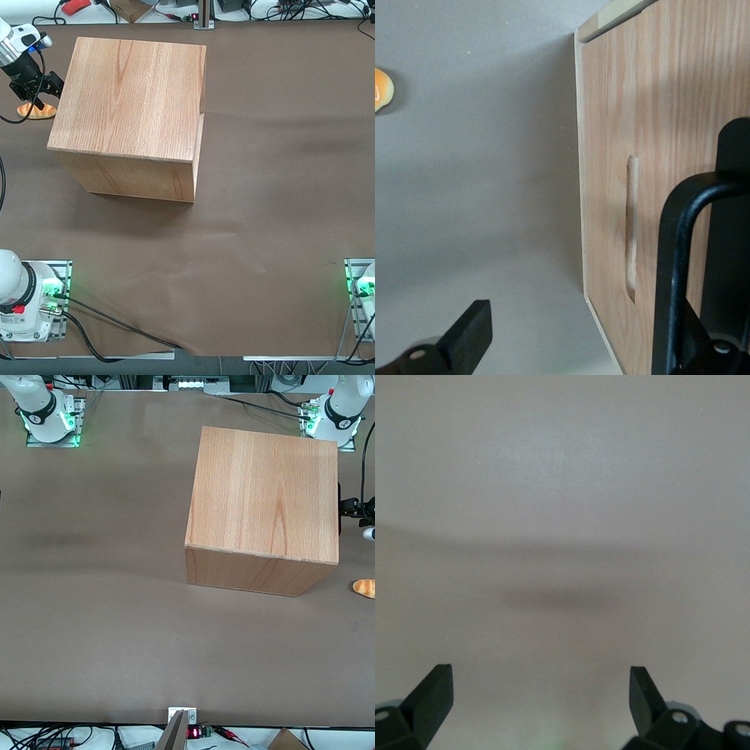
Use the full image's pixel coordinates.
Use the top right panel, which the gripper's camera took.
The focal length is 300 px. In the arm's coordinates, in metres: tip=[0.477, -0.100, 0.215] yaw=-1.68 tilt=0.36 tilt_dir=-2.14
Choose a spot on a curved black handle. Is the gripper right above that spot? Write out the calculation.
Curved black handle: pixel (675, 259)
Going straight down, the gripper lands at: (531, 182)
Offset right in the image ≈ 0.027 m
Offset up in the image ≈ 0.040 m, after correcting for the viewing angle (in raw pixels, the point is below the landing spot)
Image right, in the arm's axes = (cos(yaw), sin(yaw)) = (cos(-1.68), sin(-1.68)) = (-0.109, -0.994)
Image up, in the arm's axes = (-sin(yaw), cos(yaw)) = (0.994, -0.109)
Move = offset right × image right + offset up × image up = 0.027 × (-0.109, -0.994) + 0.040 × (0.994, -0.109) = (0.037, -0.031) m
Goal = tip + move = (0.477, -0.100) + (0.037, -0.031) = (0.514, -0.131) m
Length of the move = √(0.037² + (-0.031)²) = 0.048 m
Lined up (within 0.02 m)? 0.048 ≥ 0.02, so no
